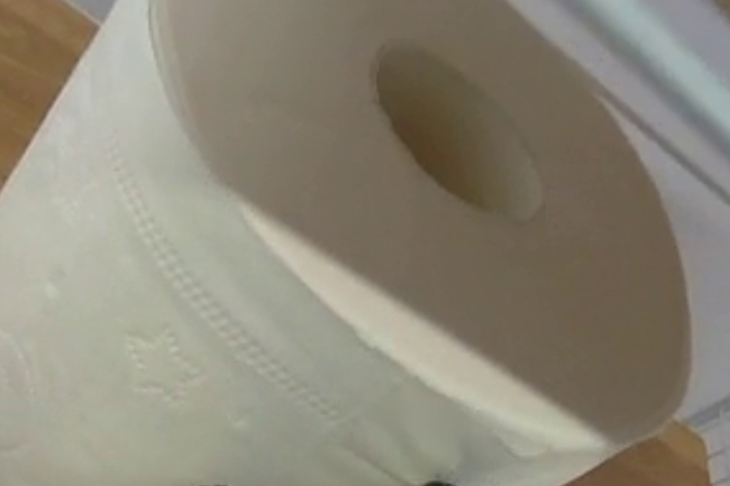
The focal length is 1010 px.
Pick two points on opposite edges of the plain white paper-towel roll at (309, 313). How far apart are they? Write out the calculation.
Real span: about 9.6 cm
Opposite edges: (32, 144), (574, 474)
Span in the image = sqrt((574 - 32)^2 + (474 - 144)^2) = 635 px
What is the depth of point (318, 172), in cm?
13.1
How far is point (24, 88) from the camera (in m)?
0.250
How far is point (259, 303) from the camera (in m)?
0.128
